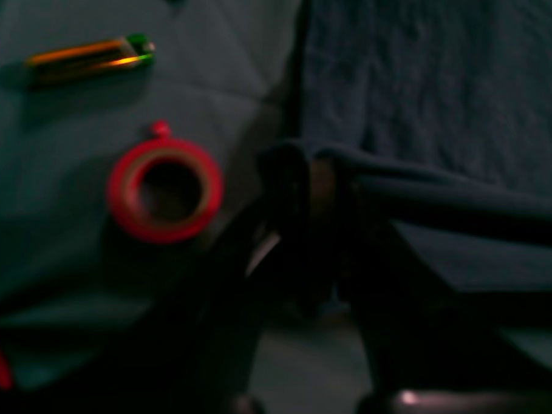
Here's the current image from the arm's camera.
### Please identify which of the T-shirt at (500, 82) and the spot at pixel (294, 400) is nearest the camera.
Closer: the spot at pixel (294, 400)

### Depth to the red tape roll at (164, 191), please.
About 167 mm from the camera.

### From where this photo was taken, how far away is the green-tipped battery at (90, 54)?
The green-tipped battery at (90, 54) sits about 165 mm away.

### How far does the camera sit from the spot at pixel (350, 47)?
Close to 188 mm.

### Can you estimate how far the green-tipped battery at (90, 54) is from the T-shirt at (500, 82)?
About 233 mm, straight-line.

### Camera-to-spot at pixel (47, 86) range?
Maybe 171 mm.

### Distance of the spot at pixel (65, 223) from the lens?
The spot at pixel (65, 223) sits about 162 mm away.

